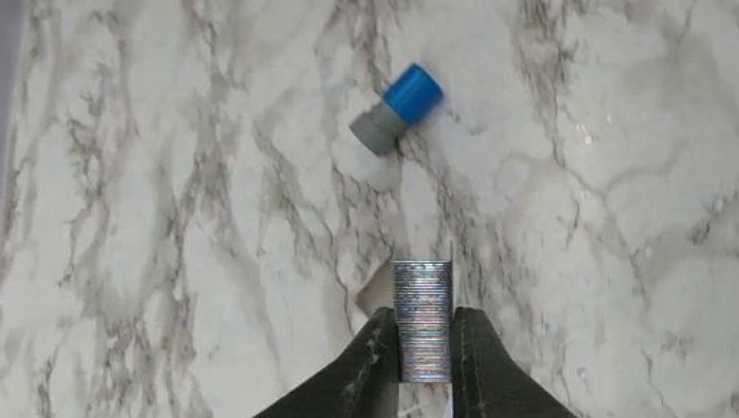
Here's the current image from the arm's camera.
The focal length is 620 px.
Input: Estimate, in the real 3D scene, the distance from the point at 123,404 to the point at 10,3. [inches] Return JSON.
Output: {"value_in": 17}
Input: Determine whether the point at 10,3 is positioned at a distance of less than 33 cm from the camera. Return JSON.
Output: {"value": false}
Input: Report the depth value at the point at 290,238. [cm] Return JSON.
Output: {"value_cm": 45}
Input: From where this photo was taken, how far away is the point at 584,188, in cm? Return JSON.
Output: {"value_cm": 35}
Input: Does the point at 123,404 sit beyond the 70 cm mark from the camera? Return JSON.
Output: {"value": false}
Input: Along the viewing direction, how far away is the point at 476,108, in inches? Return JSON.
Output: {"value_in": 16}
